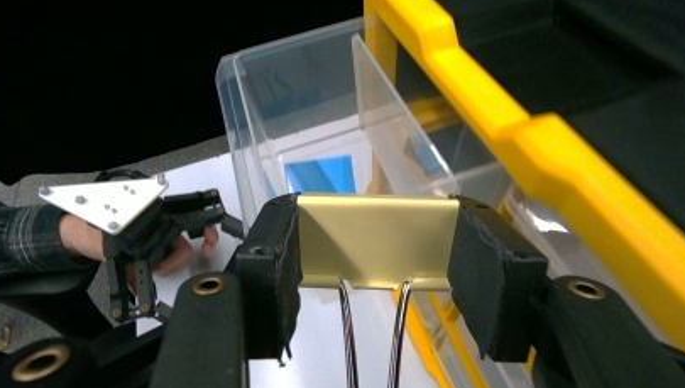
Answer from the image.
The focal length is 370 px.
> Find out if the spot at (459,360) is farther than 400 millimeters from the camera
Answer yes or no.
No.
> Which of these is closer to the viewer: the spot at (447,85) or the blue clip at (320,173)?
I'd say the spot at (447,85).
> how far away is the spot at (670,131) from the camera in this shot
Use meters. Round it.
I'd say 0.11 meters.
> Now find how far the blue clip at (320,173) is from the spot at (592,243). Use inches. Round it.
Around 6 inches, point to point.
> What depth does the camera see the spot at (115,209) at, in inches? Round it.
About 12 inches.
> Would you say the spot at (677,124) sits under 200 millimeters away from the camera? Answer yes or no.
Yes.
